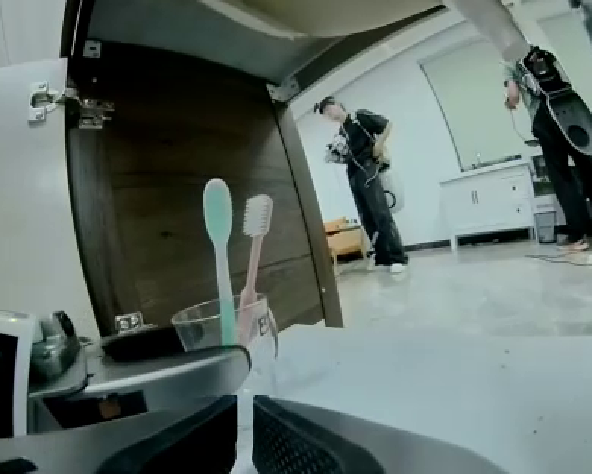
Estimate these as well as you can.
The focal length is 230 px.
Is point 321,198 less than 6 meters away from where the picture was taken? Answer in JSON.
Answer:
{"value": true}
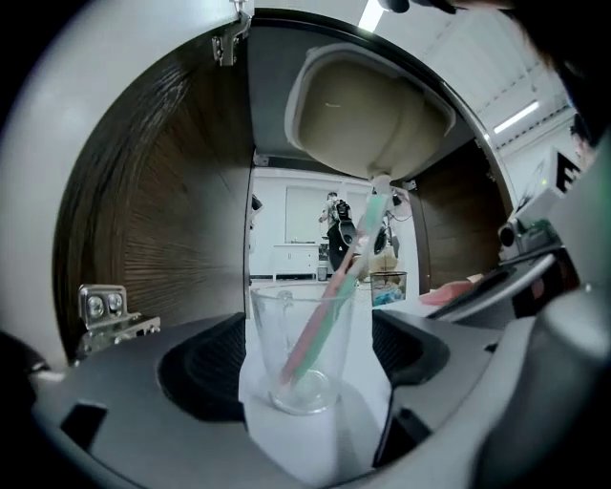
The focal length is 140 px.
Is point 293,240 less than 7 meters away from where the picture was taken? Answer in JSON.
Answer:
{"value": true}
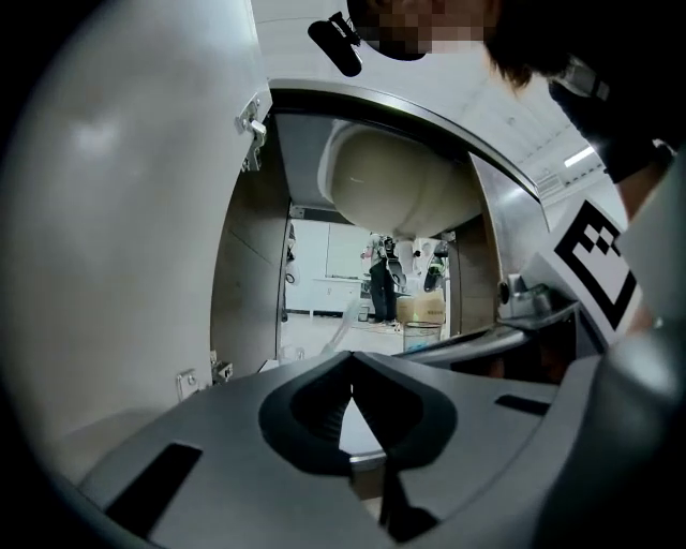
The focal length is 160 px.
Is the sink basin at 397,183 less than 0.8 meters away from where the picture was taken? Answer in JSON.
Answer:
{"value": true}
